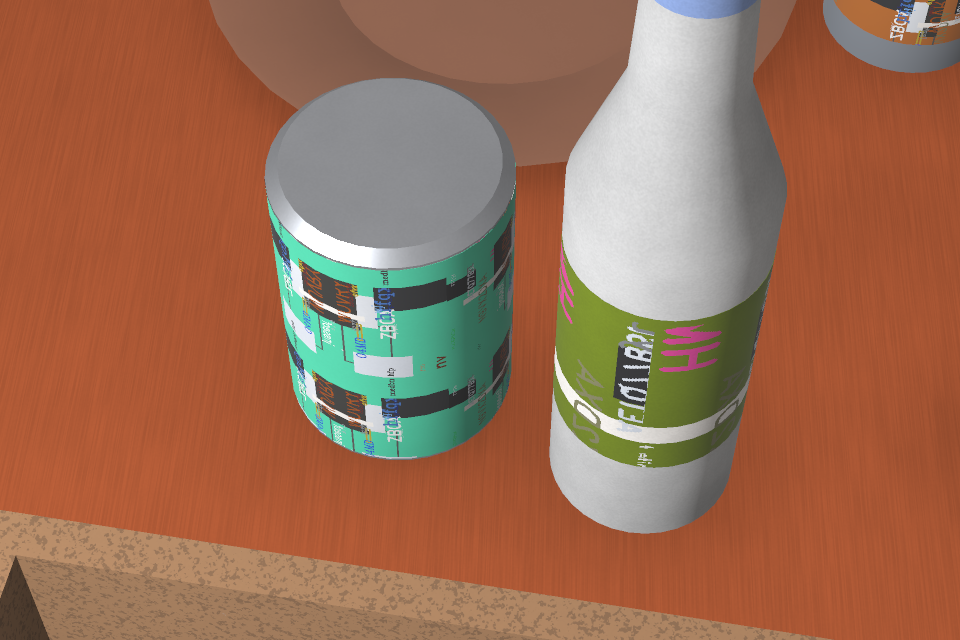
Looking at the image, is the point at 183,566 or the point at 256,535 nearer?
the point at 183,566

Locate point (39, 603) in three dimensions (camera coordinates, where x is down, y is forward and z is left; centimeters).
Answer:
(7.3, 48.4, 11.3)

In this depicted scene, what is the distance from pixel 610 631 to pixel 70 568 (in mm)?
133

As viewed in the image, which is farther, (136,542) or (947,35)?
(947,35)

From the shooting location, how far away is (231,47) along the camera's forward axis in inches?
28.84

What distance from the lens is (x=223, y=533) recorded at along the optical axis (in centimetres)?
60.5

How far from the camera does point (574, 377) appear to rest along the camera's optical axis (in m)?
0.558

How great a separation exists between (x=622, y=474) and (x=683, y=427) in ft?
0.105

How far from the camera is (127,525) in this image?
60.6cm

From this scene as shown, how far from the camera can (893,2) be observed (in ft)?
2.294

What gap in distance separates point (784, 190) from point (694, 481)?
0.117 metres

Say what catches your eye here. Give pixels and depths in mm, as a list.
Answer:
- can (395, 264): 534 mm

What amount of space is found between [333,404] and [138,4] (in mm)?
228

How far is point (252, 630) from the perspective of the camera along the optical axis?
47.5 centimetres

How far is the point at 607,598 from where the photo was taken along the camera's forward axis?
59.1 cm

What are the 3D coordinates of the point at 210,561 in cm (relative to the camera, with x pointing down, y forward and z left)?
(5.9, 46.3, 6.6)

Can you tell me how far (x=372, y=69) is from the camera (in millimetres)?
714
